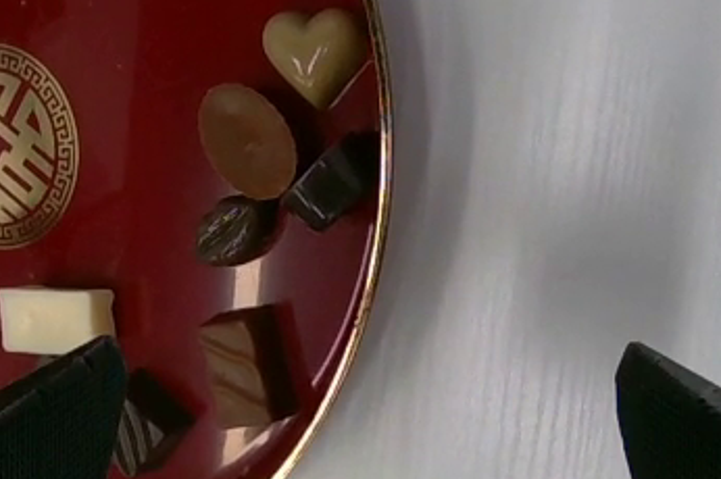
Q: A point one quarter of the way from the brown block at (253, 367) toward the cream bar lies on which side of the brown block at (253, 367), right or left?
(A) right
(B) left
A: B
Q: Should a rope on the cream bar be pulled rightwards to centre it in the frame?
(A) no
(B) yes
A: B
